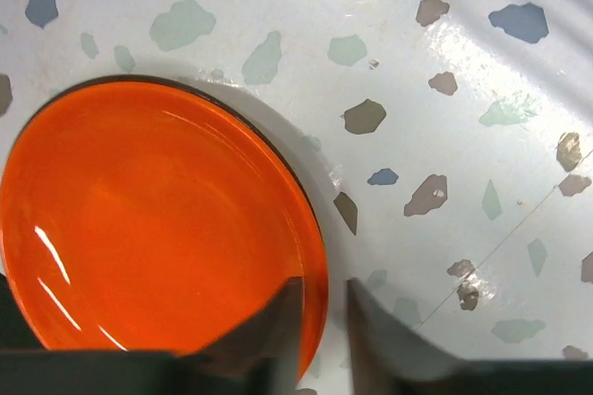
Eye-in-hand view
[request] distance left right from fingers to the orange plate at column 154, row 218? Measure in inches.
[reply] 2.9 in to the left
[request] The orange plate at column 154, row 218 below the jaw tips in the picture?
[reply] no
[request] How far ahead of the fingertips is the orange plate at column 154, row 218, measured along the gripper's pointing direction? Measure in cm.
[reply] ~3.5 cm
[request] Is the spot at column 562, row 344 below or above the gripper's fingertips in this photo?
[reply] below
